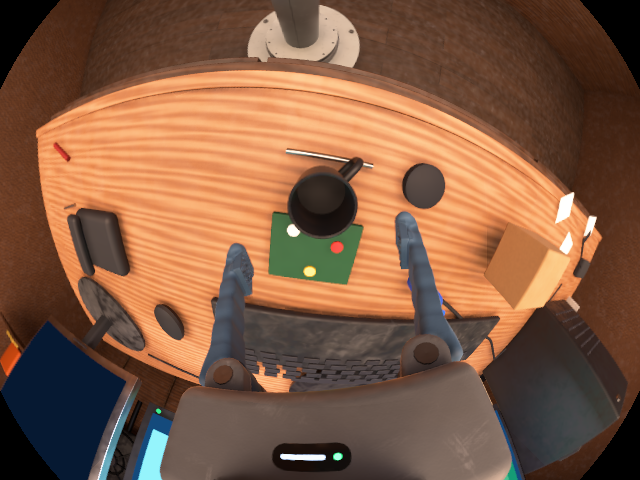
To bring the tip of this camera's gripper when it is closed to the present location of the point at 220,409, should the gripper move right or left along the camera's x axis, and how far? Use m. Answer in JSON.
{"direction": "left", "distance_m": 0.030}

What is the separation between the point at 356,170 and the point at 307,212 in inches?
4.69

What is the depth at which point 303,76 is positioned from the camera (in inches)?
10.06

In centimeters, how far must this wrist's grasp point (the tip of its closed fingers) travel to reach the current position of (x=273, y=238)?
21.3

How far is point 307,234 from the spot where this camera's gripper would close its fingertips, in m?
0.108

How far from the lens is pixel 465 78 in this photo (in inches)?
30.09

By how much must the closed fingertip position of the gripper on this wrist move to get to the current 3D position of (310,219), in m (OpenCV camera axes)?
(-0.015, -0.034, 0.151)

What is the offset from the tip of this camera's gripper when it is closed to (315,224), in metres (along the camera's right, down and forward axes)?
(-0.007, -0.026, 0.141)

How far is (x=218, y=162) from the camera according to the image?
1.049 feet

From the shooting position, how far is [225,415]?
43 mm

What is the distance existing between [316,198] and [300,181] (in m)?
0.098

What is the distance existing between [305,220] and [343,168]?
97mm

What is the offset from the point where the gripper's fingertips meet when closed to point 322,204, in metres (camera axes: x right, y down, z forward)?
(0.004, -0.062, 0.176)

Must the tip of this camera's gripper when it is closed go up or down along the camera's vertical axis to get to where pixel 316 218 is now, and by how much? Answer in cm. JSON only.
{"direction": "up", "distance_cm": 3.7}

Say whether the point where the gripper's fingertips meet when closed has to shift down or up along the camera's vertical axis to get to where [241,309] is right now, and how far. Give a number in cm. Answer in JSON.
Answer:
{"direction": "down", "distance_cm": 4.2}

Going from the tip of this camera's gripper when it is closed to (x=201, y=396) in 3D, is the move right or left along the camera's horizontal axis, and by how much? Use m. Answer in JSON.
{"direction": "left", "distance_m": 0.039}

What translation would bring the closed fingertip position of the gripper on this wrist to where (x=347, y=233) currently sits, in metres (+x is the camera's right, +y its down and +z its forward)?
(0.048, -0.014, 0.194)

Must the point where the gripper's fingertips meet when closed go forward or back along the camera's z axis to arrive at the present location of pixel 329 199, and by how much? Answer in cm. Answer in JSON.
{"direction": "forward", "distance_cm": 17.2}

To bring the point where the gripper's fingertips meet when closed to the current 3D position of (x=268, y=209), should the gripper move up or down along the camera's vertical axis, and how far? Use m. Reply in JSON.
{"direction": "up", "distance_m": 0.056}

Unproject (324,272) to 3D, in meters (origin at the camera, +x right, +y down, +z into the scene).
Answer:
(0.009, 0.063, 0.407)
